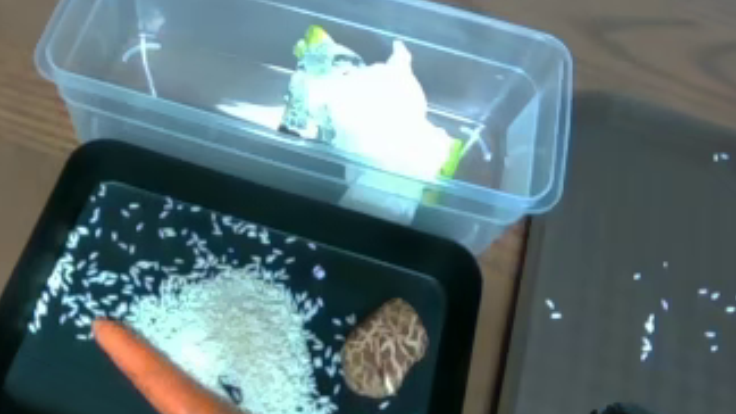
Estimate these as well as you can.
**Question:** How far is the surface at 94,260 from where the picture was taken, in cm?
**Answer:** 45.8 cm, roughly.

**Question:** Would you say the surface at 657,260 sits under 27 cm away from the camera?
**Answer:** no

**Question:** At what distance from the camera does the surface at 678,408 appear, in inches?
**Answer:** Roughly 19.6 in.

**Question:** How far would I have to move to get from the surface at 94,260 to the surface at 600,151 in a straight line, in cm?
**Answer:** Best guess: 37.4 cm.

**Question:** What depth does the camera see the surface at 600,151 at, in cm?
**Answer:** About 58.0 cm from the camera.

